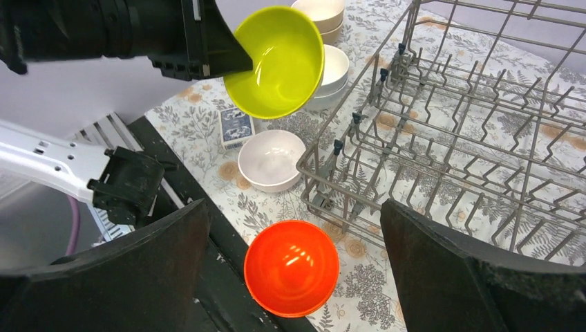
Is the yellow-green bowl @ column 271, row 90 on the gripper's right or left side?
Left.
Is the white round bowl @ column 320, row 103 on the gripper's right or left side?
Right.
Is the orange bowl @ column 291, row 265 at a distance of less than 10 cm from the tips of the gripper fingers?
No.
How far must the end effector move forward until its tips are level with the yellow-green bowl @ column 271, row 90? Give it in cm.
21.1 cm.
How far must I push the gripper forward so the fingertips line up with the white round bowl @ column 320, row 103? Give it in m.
0.371 m.
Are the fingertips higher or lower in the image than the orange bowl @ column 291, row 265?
Higher.
